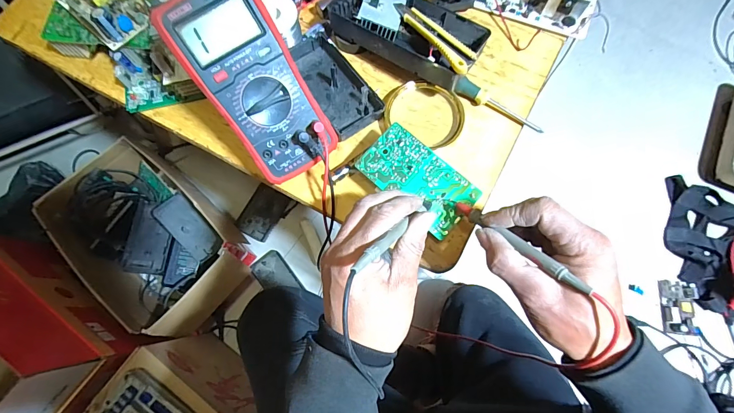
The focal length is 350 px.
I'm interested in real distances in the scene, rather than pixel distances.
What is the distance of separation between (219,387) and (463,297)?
490mm

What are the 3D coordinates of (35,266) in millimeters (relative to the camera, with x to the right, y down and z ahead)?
(-662, 119, 701)

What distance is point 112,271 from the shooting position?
0.772 meters

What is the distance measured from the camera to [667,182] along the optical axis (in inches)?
36.40

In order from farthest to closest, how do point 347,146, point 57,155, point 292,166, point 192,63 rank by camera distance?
1. point 57,155
2. point 347,146
3. point 292,166
4. point 192,63

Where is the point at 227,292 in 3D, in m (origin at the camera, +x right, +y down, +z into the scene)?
(-0.319, 0.197, 0.803)

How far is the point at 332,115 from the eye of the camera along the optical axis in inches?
15.90

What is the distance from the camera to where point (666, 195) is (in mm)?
917

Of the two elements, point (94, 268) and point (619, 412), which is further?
point (94, 268)

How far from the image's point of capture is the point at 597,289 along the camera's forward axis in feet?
0.804

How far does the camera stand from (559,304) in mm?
250

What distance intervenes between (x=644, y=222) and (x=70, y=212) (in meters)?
1.386

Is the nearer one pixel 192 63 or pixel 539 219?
pixel 539 219

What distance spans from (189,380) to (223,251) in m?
0.240

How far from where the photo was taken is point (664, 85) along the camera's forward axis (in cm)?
100.0

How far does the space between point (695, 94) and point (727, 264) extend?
0.484 meters

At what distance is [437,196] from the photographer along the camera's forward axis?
344 mm

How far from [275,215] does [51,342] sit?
49.4 cm

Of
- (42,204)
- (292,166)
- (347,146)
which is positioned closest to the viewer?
(292,166)

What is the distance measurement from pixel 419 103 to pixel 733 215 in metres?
0.952

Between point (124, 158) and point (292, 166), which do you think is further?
point (124, 158)

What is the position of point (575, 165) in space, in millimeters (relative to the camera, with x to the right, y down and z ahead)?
(617, -121, 1041)

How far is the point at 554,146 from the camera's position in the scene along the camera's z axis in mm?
1062
